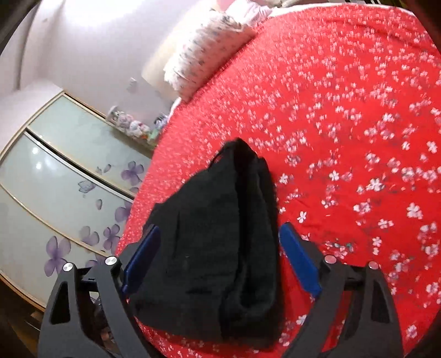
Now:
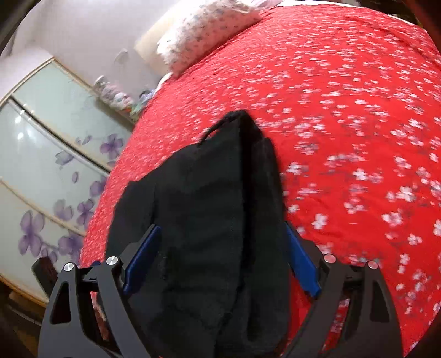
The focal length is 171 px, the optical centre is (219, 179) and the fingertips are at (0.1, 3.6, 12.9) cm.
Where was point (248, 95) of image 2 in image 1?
[249, 117]
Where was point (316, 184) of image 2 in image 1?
[300, 189]
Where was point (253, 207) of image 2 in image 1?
[248, 213]
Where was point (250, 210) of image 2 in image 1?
[246, 214]
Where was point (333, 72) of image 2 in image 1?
[318, 83]
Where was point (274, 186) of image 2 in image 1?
[263, 196]
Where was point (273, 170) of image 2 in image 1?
[263, 183]
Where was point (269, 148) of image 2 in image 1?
[262, 166]
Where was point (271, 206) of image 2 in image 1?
[262, 212]
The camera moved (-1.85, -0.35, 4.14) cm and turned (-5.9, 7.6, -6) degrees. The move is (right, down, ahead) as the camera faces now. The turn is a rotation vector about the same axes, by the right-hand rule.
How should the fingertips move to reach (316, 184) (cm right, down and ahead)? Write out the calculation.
Same point in image 1: (300, 189)
Lens distortion: too large to triangulate
Depth ~ 11.4 cm
Right of the camera ~ 7.3 cm
Down from the camera ~ 0.3 cm
From the fingertips = (right, down, depth) - fingertips = (7.3, 0.3, 11.4) - (0.1, 3.6, 12.9) = (7.2, -3.3, -1.5) cm
Between the fingers? no
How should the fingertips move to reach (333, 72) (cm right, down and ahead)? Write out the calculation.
Same point in image 1: (318, 83)
Lens distortion: too large to triangulate
Depth ~ 15.7 cm
Right of the camera ~ 15.5 cm
Down from the camera ~ -14.6 cm
From the fingertips = (right, down, depth) - fingertips = (15.5, -14.6, 15.7) - (0.1, 3.6, 12.9) = (15.4, -18.2, 2.8) cm
Between the fingers? no
